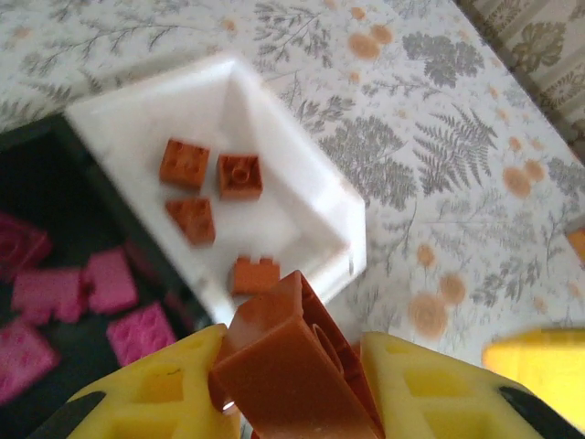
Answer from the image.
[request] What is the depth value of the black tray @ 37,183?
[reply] 21.1 cm
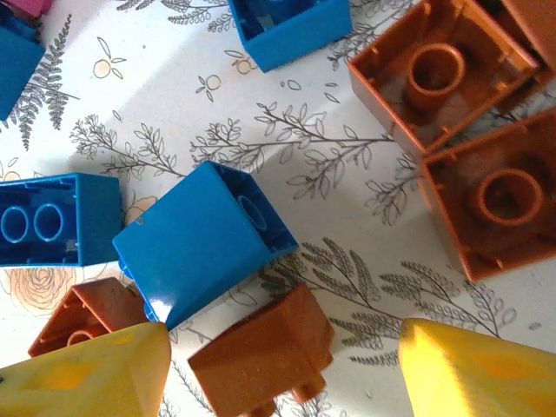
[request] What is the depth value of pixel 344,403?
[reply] 10.9 cm
